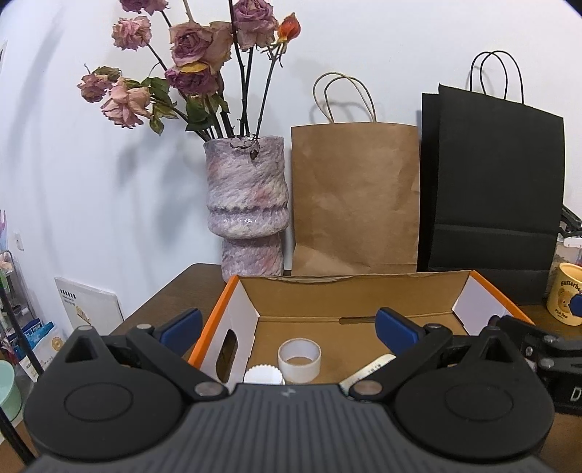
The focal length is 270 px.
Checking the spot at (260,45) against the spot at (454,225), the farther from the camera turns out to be the spot at (454,225).
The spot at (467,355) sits 2.7 inches from the camera.
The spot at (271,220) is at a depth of 15.6 inches.
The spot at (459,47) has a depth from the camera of 12.6 inches.
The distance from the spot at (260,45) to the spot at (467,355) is 13.6 inches.
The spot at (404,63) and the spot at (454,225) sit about 11.3 inches from each other.
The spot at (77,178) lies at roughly 23.5 inches from the camera.
